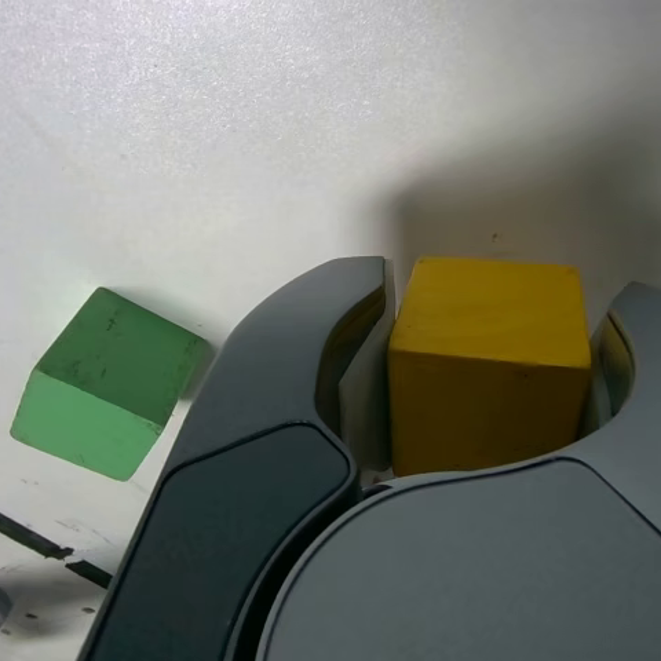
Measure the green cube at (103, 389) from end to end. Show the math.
Actual span ≈ 5.5 cm
Edge pixels: (63, 458), (149, 312)
Apparent span = √((149 - 63)² + (458 - 312)²) = 169 px
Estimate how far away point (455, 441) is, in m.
0.109
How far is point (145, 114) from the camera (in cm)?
13.9
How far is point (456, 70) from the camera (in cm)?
12.7
